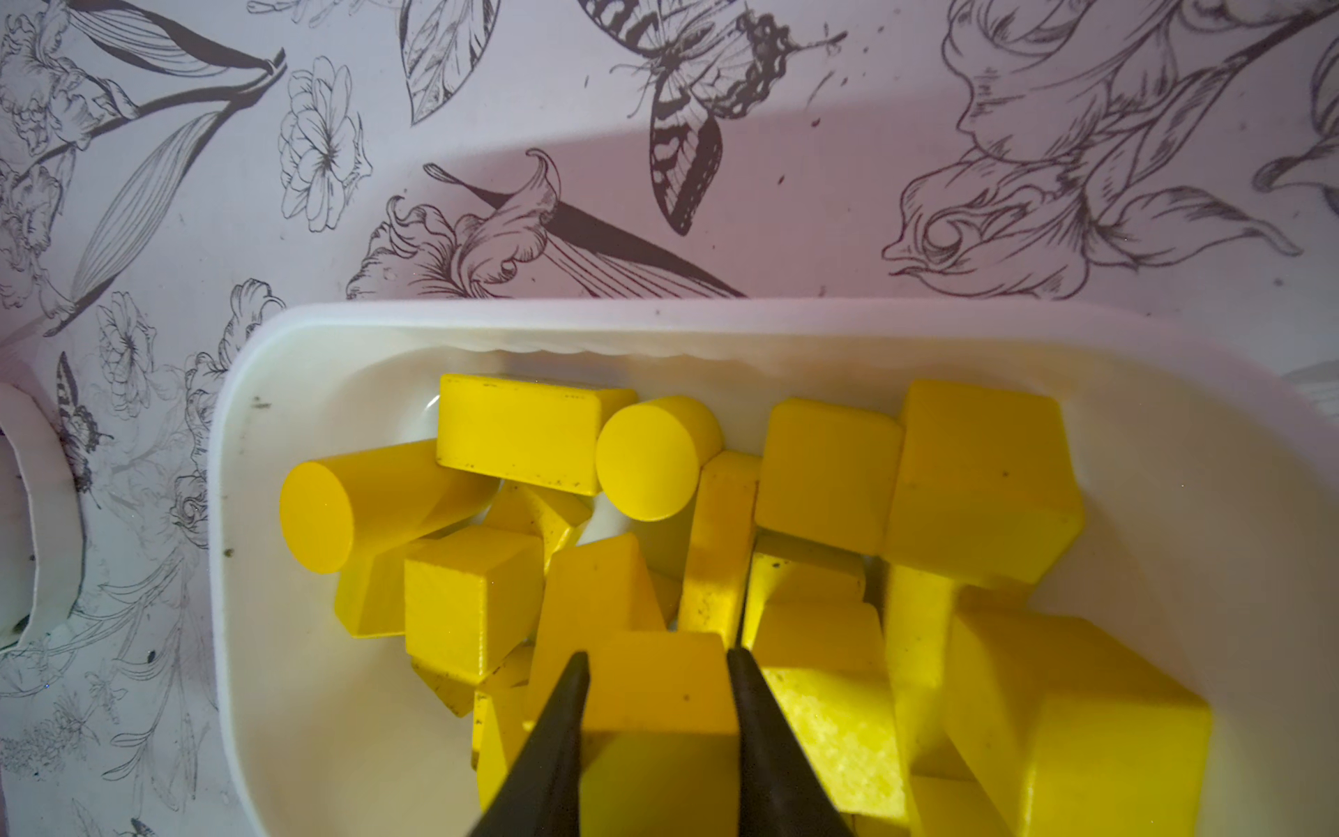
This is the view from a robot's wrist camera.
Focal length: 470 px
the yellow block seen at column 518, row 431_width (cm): 2.8
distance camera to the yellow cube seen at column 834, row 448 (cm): 10.9
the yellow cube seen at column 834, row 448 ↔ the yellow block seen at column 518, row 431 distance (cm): 8.8
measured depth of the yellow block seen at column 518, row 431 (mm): 141
